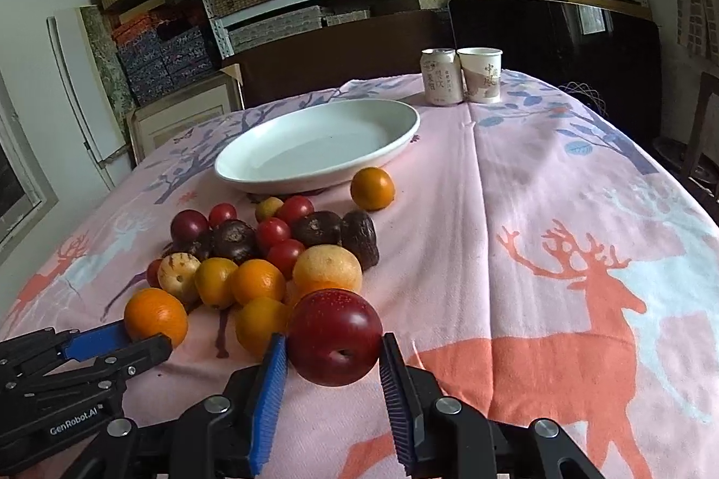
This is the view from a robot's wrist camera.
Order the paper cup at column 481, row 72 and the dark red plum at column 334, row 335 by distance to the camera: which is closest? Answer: dark red plum
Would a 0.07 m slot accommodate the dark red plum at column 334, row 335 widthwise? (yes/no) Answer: Yes.
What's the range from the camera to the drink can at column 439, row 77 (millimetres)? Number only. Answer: 435
